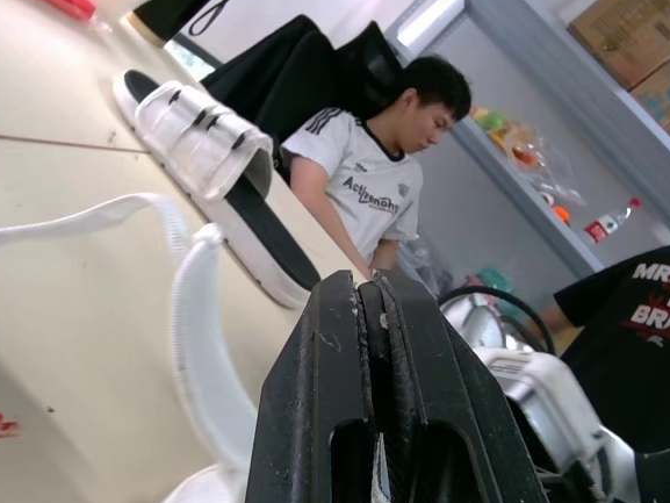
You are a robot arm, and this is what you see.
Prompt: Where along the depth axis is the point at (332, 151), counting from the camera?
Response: 1122 mm or so.

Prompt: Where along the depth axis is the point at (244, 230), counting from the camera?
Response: 373 mm or so.

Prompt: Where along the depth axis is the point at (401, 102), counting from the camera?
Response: 1209 mm or so.

